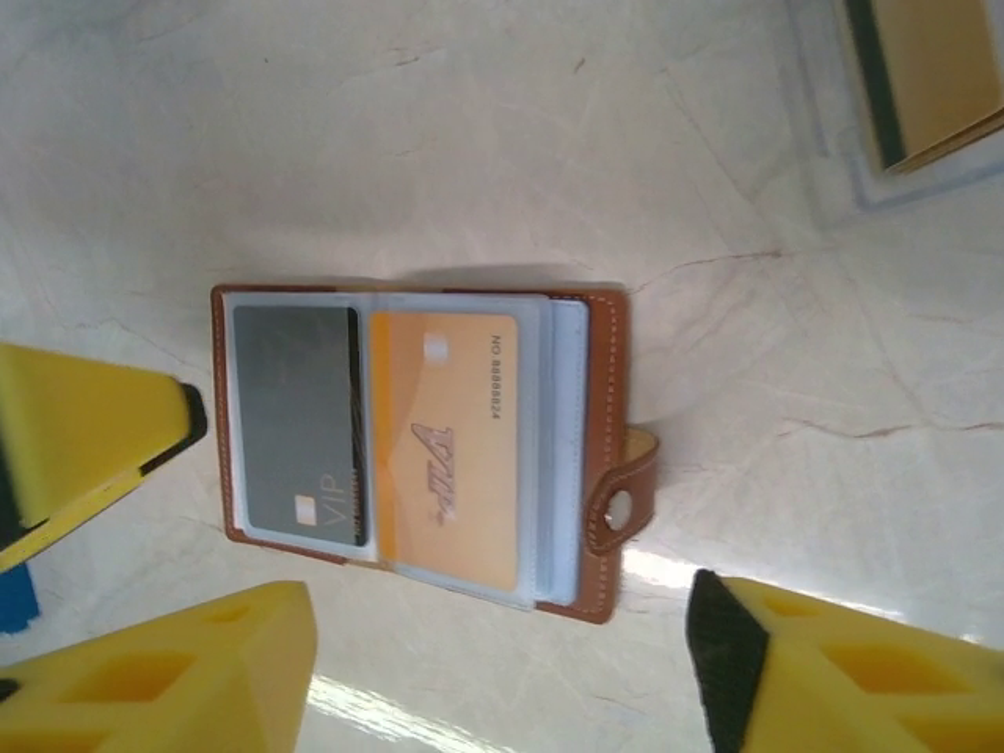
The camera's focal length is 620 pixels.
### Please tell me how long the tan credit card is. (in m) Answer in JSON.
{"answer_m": 0.086}

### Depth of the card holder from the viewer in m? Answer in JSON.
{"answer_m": 0.169}

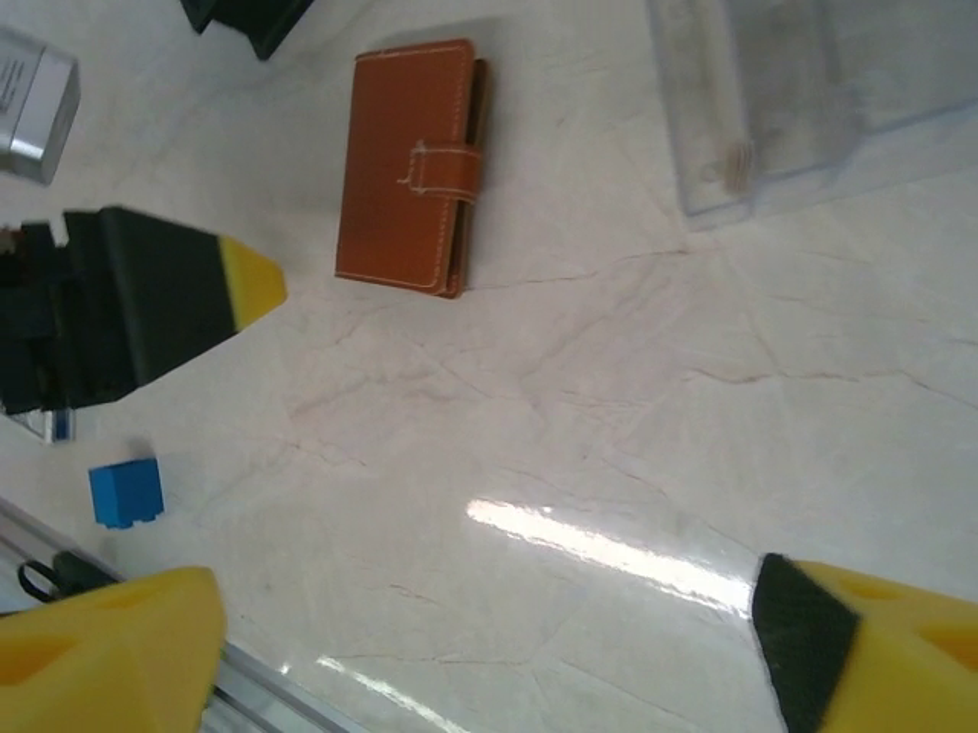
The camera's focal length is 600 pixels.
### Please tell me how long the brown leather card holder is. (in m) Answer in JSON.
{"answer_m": 0.102}

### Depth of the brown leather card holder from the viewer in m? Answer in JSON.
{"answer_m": 0.255}

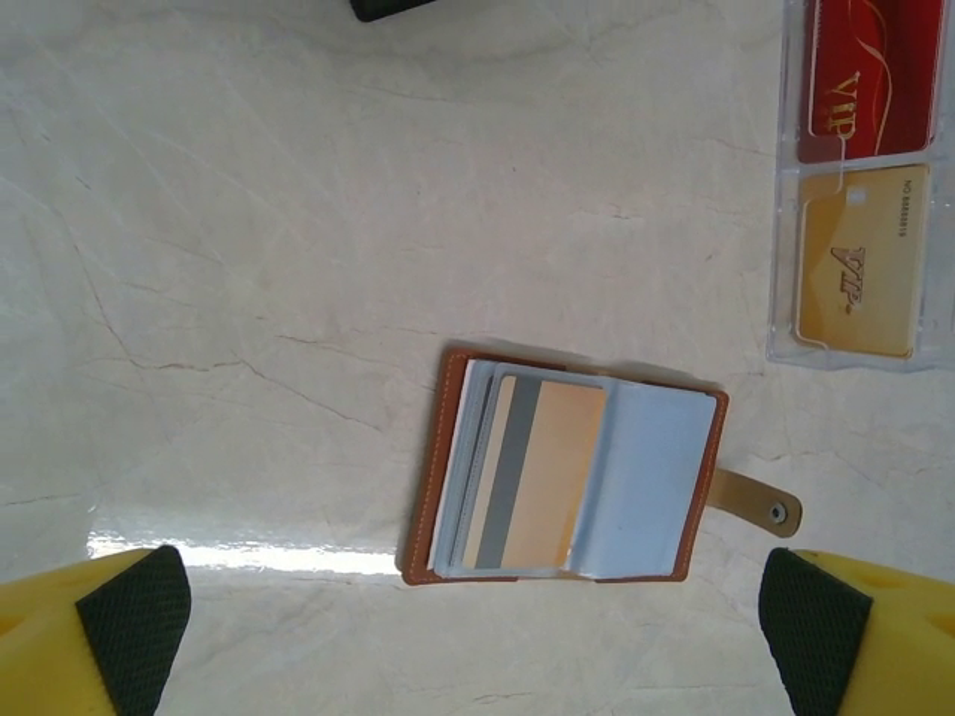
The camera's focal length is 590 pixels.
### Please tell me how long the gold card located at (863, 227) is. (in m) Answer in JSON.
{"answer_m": 0.087}

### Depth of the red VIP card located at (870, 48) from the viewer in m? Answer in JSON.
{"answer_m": 0.264}

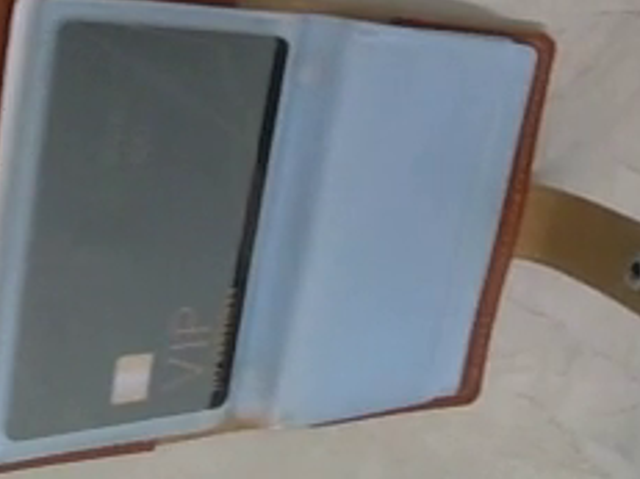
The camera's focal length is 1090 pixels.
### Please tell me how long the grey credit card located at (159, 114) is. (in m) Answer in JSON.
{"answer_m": 0.085}

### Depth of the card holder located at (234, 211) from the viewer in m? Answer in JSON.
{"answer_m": 0.233}

